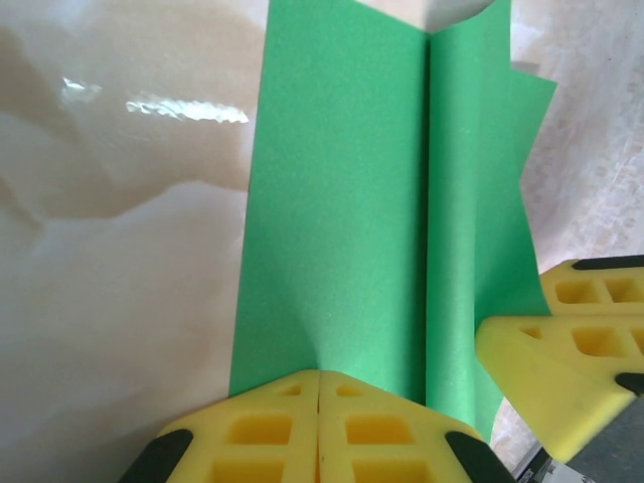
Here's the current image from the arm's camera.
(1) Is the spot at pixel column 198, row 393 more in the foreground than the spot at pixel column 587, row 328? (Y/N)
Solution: Y
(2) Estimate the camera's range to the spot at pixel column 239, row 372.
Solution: 7.6 centimetres
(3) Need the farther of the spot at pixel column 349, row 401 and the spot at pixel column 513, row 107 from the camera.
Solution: The spot at pixel column 513, row 107
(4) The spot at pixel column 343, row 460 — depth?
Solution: 5.6 centimetres
